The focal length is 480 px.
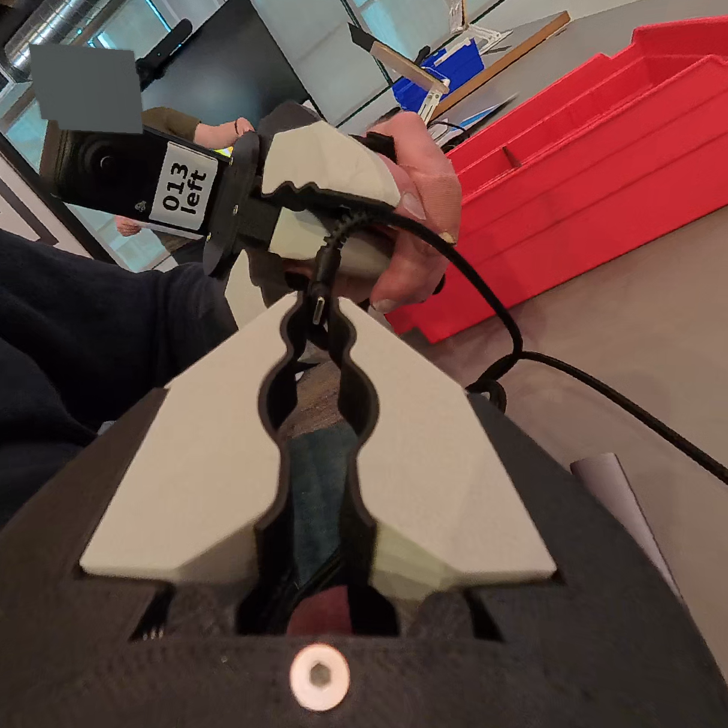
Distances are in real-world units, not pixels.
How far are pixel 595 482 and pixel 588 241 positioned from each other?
20.7cm

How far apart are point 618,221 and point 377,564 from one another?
1.200 ft

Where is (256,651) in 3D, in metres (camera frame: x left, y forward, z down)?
(0.012, 0.052, 0.031)

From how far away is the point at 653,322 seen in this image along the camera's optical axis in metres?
0.311

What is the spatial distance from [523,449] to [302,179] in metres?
0.122

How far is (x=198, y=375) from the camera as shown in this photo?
9.6 cm

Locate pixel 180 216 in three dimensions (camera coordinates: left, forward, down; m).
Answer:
(0.099, 0.243, -0.079)

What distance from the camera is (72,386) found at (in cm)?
39.6

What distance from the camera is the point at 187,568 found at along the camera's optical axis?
0.206 ft

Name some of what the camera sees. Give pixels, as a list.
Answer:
- USB-C plug (319,303)

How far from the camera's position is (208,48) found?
3226mm

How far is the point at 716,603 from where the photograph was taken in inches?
7.33

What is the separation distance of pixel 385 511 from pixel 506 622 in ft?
0.067

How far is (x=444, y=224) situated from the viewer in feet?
0.650

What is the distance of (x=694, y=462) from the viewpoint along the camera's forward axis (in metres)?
0.230
